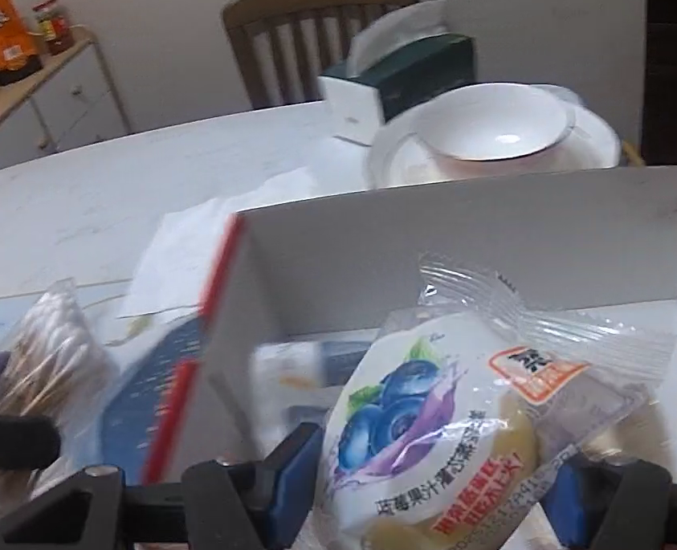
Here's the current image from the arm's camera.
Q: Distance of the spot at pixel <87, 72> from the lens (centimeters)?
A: about 131.0cm
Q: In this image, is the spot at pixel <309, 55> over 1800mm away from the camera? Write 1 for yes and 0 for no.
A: 0
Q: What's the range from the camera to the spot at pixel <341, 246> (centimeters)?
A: about 36.2cm
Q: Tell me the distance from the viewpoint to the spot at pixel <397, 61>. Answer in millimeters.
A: about 558mm
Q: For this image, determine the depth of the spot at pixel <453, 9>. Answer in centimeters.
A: about 120.5cm
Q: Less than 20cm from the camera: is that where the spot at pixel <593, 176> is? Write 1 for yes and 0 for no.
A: 0
